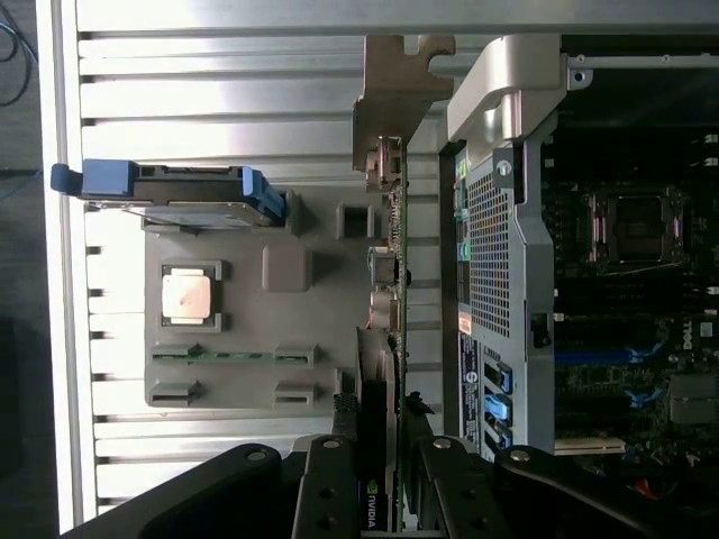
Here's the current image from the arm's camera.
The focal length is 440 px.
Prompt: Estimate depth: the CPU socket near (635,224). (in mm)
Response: 399 millimeters

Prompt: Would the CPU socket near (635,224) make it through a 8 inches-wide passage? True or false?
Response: true

